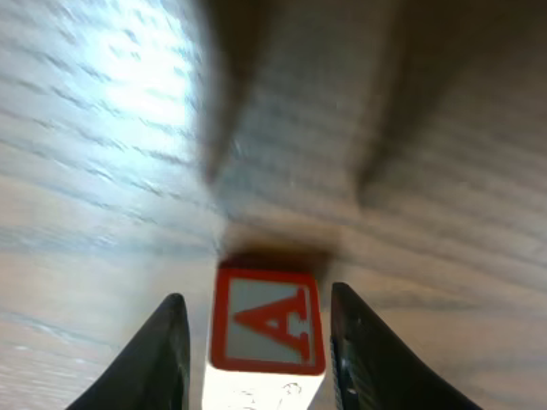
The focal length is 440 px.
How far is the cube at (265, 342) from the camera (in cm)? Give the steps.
Real size ≈ 2.7 cm
Opposite edges: (209, 338), (321, 346)
Apparent size = √((321 - 209)² + (346 - 338)²) = 112 px
Distance from the camera = focal length × real size / apparent size = 440 × 2.7 / 112 = 10.6 cm
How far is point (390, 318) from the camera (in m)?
0.143
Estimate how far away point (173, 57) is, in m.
0.083
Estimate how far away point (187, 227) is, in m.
0.115
